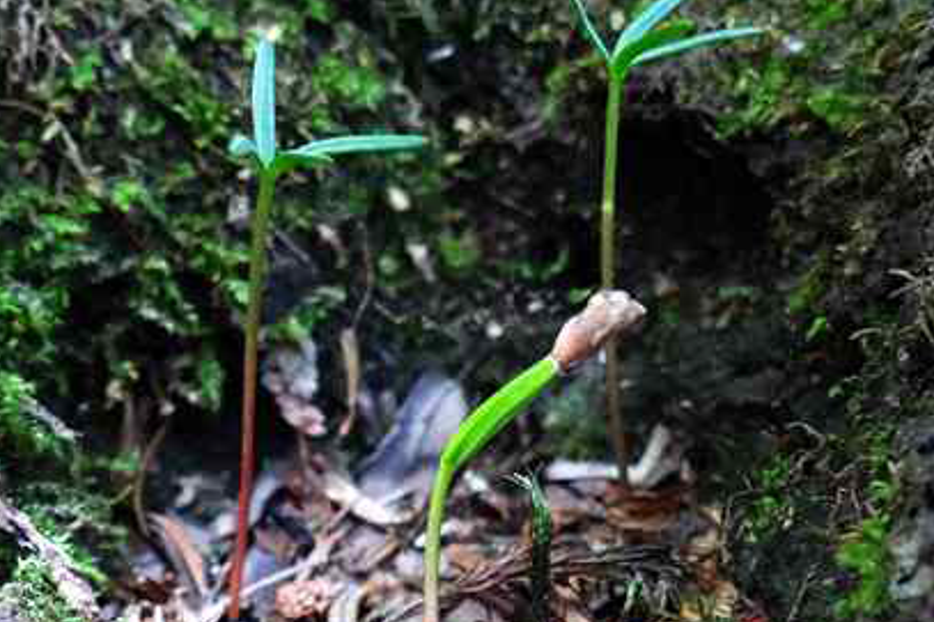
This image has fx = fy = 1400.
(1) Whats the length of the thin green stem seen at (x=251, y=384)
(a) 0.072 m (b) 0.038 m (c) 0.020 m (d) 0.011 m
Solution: b
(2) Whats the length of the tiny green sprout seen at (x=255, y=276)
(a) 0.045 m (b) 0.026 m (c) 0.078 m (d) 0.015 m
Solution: a
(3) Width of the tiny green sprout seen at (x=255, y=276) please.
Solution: 0.015 m
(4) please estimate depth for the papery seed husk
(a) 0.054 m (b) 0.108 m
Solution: b
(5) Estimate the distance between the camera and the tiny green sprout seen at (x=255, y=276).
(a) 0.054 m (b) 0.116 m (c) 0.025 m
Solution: b
